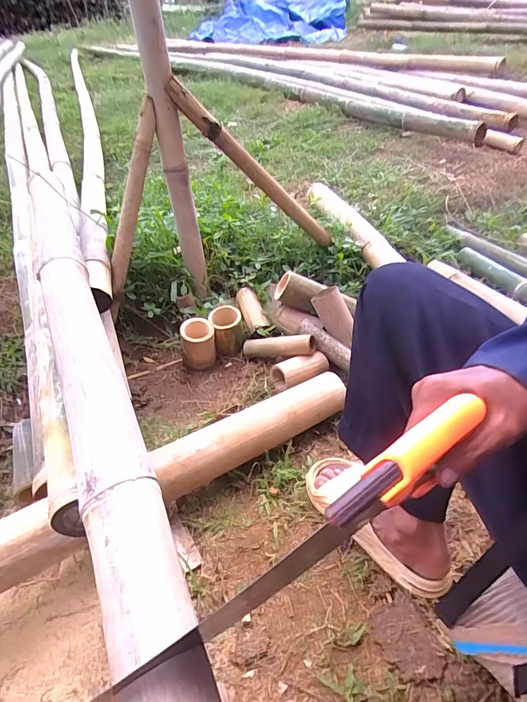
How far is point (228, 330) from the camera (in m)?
0.951
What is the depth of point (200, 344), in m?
0.906
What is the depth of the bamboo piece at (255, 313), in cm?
104.6
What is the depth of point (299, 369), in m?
0.870
